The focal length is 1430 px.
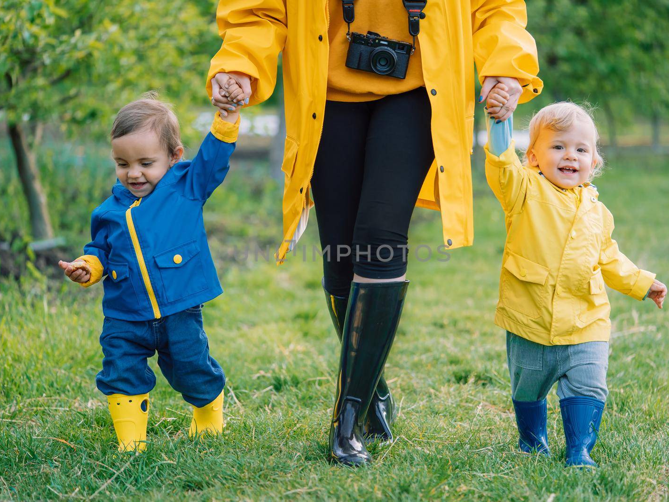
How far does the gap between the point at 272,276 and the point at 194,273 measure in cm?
613

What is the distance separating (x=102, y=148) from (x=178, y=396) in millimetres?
13000

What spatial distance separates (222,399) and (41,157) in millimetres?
9634

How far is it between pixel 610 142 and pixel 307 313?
37768mm

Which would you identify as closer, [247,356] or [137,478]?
[137,478]

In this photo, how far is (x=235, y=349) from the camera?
7.81m

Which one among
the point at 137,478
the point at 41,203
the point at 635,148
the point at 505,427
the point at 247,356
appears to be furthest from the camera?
the point at 635,148

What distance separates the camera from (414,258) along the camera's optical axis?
13388 millimetres

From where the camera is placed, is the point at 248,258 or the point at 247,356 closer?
the point at 247,356

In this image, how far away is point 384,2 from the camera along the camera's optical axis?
473 centimetres

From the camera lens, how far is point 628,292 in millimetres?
5035

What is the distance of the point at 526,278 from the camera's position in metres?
4.89

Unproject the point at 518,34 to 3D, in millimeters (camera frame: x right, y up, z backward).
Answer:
(607, 715, -4720)

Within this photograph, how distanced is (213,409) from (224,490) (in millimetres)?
1070

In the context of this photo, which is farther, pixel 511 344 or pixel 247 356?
pixel 247 356

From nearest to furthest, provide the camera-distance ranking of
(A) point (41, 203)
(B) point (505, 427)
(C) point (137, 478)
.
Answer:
1. (C) point (137, 478)
2. (B) point (505, 427)
3. (A) point (41, 203)

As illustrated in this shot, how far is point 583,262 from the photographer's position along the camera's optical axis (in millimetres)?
4856

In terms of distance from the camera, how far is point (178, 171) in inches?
204

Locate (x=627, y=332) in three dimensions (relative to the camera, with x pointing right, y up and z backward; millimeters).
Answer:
(1697, -474, -8282)

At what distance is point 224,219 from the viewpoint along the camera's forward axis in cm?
1489

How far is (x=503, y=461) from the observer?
4.76 meters

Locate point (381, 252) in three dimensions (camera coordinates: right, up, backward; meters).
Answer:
(0.16, -0.01, -4.67)

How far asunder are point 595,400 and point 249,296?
5632 millimetres
